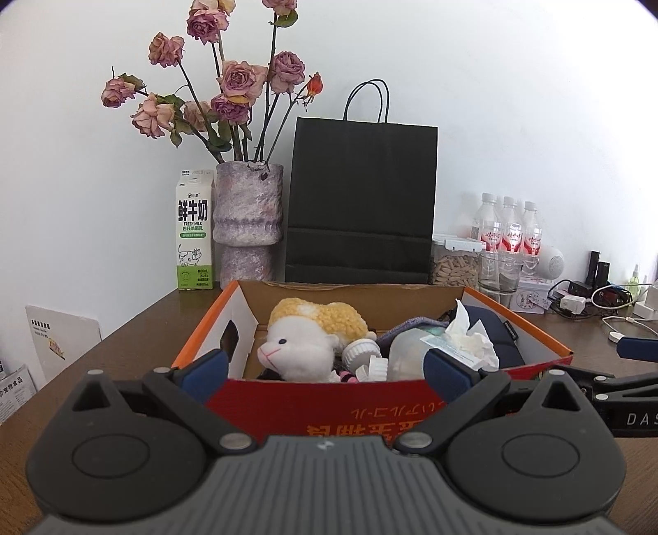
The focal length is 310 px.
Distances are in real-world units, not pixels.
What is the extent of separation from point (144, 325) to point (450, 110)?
0.706m

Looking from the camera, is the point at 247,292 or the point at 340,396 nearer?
the point at 340,396

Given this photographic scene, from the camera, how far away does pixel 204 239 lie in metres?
0.542

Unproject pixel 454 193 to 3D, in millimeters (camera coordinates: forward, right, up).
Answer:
(602, 274, 176)

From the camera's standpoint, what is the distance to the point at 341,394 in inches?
7.06

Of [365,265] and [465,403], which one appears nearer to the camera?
[465,403]

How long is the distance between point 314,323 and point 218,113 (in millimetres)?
349

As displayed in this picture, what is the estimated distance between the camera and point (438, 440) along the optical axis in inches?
2.28

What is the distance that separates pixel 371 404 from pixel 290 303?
0.146 metres

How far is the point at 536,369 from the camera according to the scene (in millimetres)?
195

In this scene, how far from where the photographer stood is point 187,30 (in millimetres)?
299

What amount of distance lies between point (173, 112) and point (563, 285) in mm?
942

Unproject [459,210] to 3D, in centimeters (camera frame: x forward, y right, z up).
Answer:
(61.0, 28.7, 14.2)

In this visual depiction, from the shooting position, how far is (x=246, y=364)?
0.312m

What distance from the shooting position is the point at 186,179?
0.521m

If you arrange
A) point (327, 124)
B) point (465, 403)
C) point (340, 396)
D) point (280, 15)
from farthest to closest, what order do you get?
point (327, 124)
point (280, 15)
point (340, 396)
point (465, 403)

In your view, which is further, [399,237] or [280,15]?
[399,237]

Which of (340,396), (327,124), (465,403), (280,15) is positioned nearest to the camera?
(465,403)

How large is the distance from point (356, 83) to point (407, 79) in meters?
0.111

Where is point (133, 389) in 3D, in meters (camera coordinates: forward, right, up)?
(0.079, -0.061, -0.036)

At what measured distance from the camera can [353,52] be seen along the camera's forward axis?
52.9 cm

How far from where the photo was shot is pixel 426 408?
191mm

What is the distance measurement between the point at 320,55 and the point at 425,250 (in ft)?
1.520
